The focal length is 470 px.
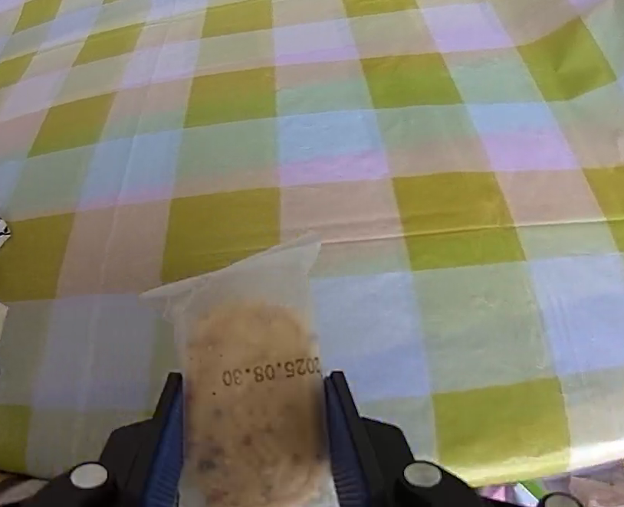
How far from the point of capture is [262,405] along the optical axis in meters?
0.11

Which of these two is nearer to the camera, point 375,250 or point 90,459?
point 90,459

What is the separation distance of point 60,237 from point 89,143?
0.07m

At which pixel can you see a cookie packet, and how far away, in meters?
(249, 426), 0.105 meters

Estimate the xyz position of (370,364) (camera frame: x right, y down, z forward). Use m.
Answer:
(0.024, 0.043, 0.182)

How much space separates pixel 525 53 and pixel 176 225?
0.843ft

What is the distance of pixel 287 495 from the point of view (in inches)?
3.99

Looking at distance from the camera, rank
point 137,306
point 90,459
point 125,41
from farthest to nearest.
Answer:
point 125,41 > point 137,306 > point 90,459

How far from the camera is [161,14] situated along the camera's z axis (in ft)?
1.20

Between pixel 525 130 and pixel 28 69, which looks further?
pixel 28 69

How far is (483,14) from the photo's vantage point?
307mm

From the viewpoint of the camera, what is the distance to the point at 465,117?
0.849 feet

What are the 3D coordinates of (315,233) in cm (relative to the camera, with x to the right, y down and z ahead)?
(0.2, -0.9, 22.0)

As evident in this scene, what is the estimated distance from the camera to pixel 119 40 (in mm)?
348

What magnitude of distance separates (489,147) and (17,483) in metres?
0.29

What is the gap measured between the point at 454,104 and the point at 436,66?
0.04m

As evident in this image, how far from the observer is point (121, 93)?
11.84 inches

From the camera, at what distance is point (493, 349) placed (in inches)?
7.15
